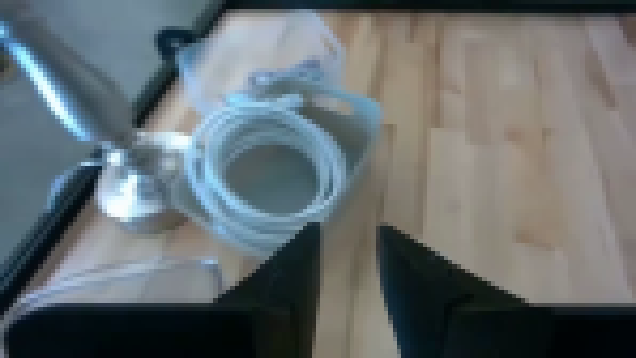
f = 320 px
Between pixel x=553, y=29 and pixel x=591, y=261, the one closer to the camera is pixel x=591, y=261.
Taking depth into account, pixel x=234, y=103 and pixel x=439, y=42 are 35.7 centimeters apart.
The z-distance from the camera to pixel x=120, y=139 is 31.3 centimeters.
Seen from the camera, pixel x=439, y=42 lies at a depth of 50.5 centimeters.
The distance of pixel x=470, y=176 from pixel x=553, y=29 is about 32.7 centimeters.
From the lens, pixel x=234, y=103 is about 32.8 centimeters away.
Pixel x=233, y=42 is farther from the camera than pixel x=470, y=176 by 21.0 centimeters.
